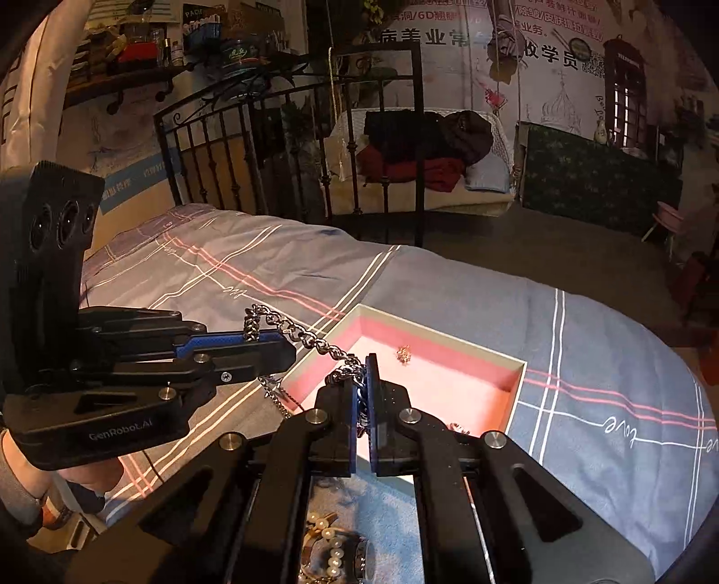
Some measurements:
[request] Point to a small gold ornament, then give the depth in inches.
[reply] (403, 355), 11.8 inches
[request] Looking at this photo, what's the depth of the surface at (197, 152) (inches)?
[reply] 40.7
